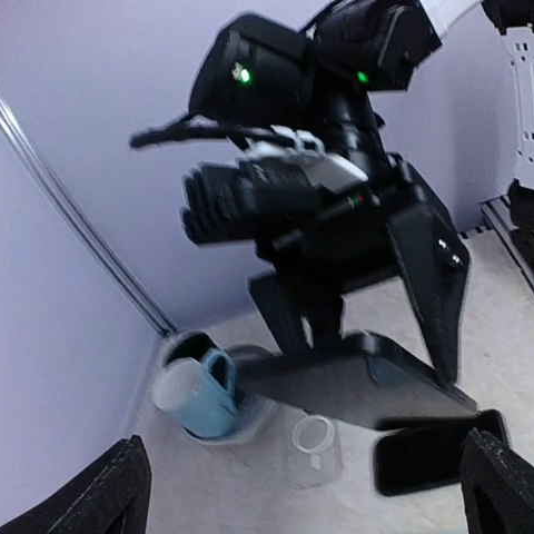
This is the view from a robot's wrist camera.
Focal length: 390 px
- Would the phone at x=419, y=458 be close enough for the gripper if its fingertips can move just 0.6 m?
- Yes.
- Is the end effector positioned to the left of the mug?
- No.
